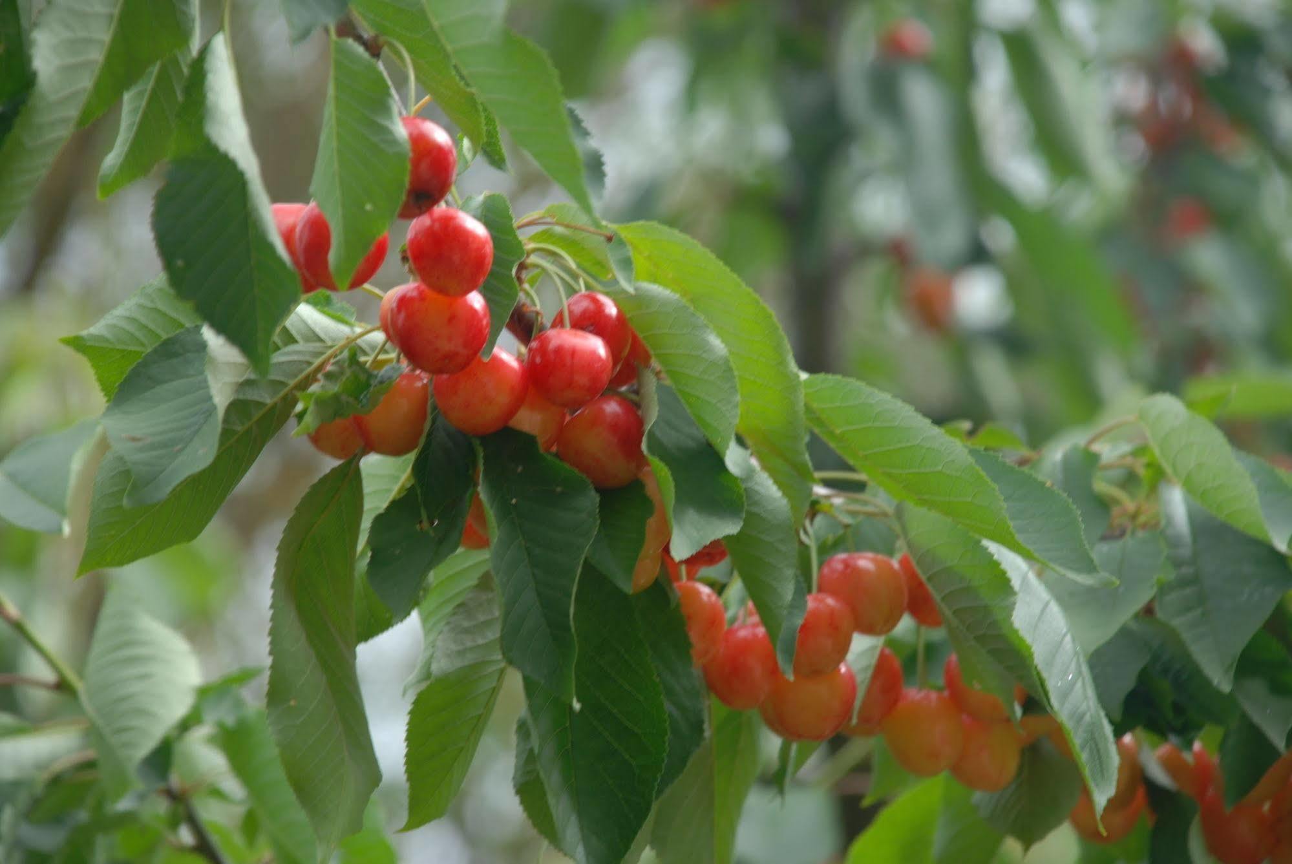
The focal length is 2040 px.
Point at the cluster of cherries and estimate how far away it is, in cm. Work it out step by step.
Pixel: (463, 331)
Opposite edges: (276, 207), (656, 490)
Size in the image = √((656 − 276)² + (490 − 207)²) = 474 px
Actual size ≈ 10.4 cm
Depth = focal length × actual size / size in the image = 2040 × 10.4 / 474 = 44.8 cm
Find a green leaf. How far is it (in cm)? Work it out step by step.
Pixel: (319, 658)
Opposite edges: (319, 479), (327, 848)
Size in the image = √((327 − 319)² + (848 − 479)²) = 369 px
Actual size ≈ 8.5 cm
Depth = focal length × actual size / size in the image = 2040 × 8.5 / 369 = 47.0 cm
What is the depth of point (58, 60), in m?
0.408
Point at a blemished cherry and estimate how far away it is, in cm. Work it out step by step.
Pixel: (438, 328)
Opposite edges: (390, 313), (486, 341)
Size in the image = √((486 − 390)² + (341 − 313)²) = 100 px
Actual size ≈ 2.1 cm
Depth = focal length × actual size / size in the image = 2040 × 2.1 / 100 = 42.8 cm
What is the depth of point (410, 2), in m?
0.429
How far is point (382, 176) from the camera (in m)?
0.413
